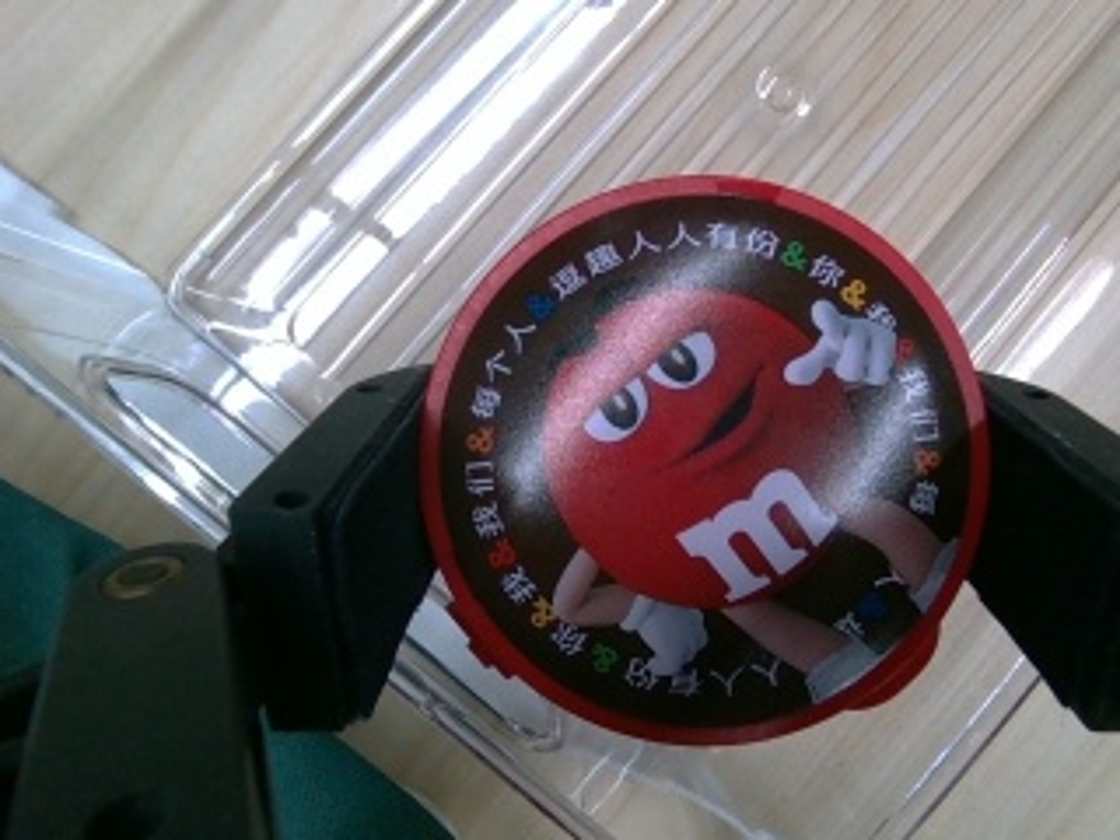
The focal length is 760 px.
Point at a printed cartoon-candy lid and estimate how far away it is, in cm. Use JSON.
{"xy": [708, 449], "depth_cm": 7.4}
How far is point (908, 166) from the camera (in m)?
0.180
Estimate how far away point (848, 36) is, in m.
0.180
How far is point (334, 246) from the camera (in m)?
0.170
